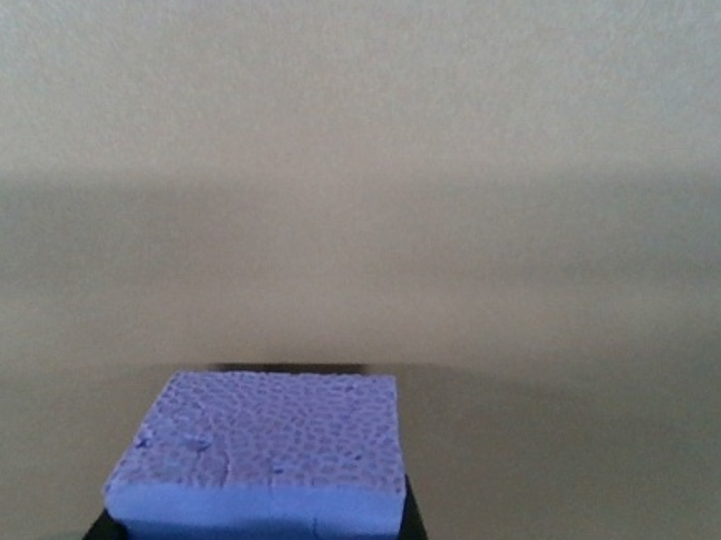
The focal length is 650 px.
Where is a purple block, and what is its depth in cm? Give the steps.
Position in the image: (255, 489)
Opposite edges: (122, 522), (399, 519)
Apparent span = sqrt((399 - 122)^2 + (522 - 519)^2) = 277 px
Real span ≈ 5.4 cm
Depth = focal length * real span / apparent span = 650 * 5.4 / 277 = 12.7 cm
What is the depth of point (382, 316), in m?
0.18
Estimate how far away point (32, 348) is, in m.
0.19
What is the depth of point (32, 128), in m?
0.17
